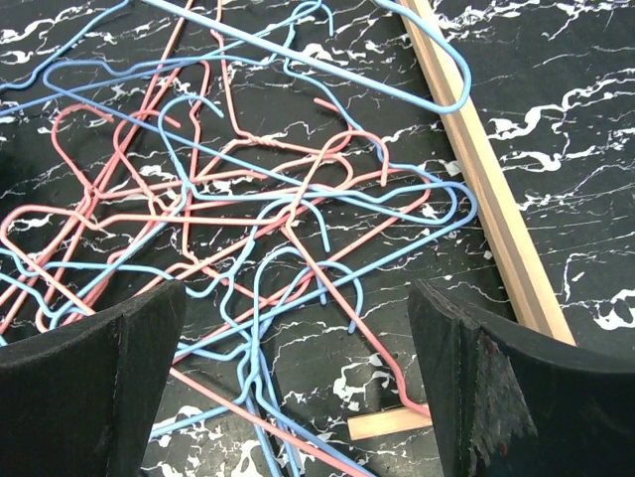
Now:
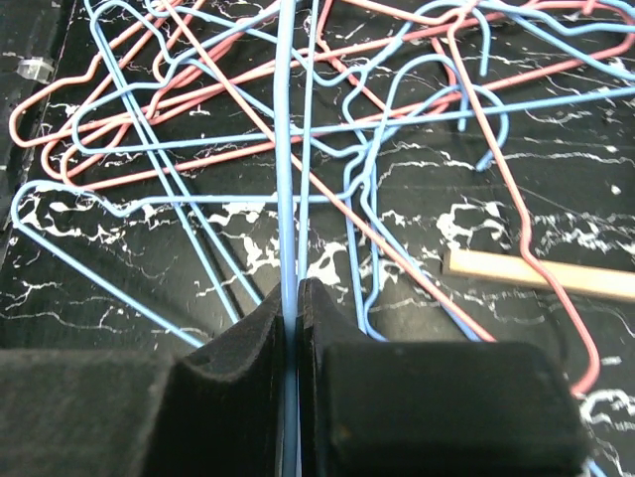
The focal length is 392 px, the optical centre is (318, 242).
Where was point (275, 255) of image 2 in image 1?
[196, 473]
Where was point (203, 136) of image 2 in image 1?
hidden
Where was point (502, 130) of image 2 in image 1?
[358, 292]
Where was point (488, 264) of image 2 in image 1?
[382, 424]
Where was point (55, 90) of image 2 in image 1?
out of view
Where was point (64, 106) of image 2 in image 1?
out of view
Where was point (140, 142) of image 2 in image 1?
hidden
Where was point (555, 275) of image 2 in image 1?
hidden
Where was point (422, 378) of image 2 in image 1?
on the gripper
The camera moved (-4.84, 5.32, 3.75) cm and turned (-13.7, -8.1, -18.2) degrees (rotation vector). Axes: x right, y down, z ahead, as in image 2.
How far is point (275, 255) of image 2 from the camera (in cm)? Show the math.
In image 1: (196, 473)
Lens distortion: small
Without the rotation = (196, 473) rotated by (13.7, 8.1, 18.2) degrees = (219, 322)
Disparity in y = 322 - 255 = 67 px
Pixels from centre = 322 - 242 = 80 px
Depth = (focal length × move down - pixels from centre × move ahead) / disparity = (392 × 5.32 - 80 × 3.75) / 67 = (2085.44 - 300) / 67 = 1785.44 / 67 = 26.6 cm
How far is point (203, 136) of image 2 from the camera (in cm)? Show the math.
In image 1: hidden, so can't triangulate
Estimated depth ≈ 28.3 cm
